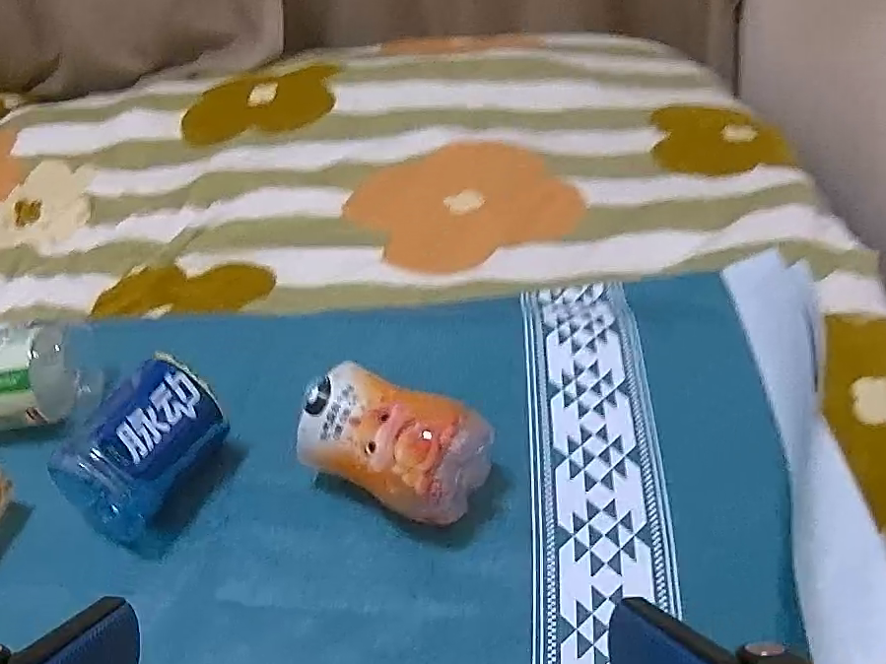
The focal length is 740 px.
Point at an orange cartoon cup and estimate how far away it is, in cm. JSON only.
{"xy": [398, 455], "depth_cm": 33.3}
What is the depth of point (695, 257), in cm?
66.2
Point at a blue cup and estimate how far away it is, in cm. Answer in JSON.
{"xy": [140, 449], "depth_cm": 35.1}
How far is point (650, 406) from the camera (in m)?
0.369
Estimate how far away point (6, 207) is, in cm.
111.2
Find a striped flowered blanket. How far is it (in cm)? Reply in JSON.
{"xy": [357, 160], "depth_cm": 93.9}
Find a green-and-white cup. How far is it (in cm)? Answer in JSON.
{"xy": [2, 386], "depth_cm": 41.4}
